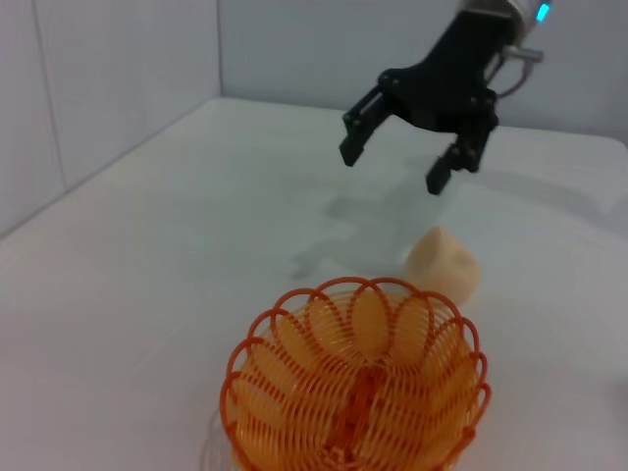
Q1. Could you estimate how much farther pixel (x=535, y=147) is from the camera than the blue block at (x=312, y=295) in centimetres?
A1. Not in the image.

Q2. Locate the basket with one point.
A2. (x=359, y=392)

